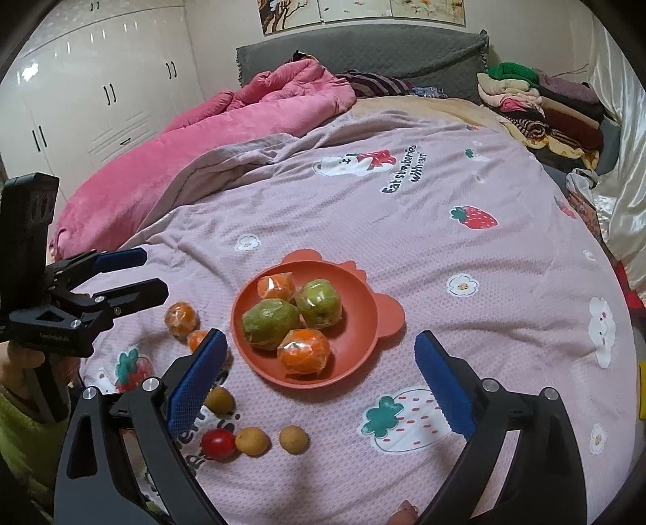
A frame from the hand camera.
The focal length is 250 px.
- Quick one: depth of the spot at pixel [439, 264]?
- 25 centimetres
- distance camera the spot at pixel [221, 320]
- 25 centimetres
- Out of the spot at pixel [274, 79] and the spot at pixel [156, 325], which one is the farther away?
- the spot at pixel [274, 79]
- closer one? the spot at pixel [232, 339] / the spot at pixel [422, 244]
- the spot at pixel [232, 339]
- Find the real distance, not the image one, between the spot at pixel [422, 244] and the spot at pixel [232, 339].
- 24 centimetres
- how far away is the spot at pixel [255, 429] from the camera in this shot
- 16 centimetres
